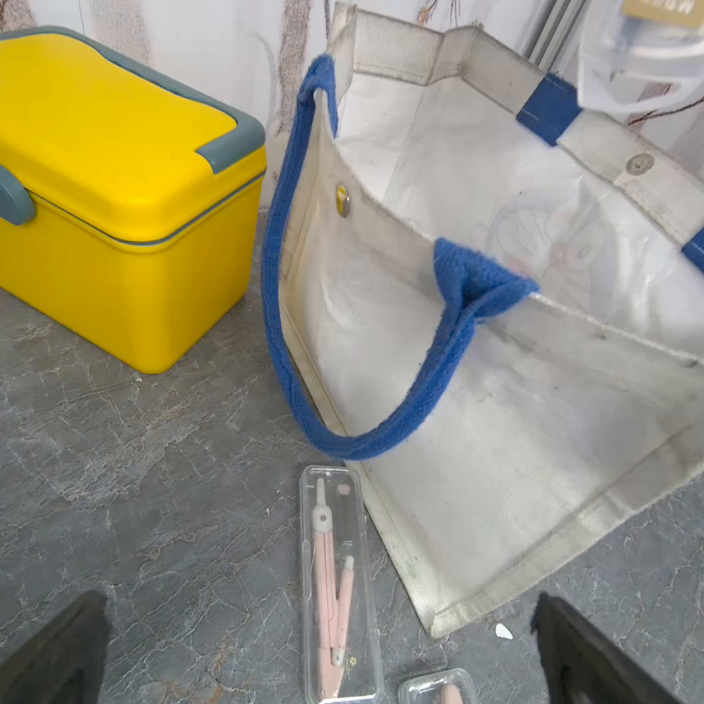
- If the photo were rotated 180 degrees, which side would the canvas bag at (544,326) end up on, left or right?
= left
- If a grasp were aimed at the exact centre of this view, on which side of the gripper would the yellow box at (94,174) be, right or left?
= left
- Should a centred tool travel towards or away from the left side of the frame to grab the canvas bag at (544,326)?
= away from
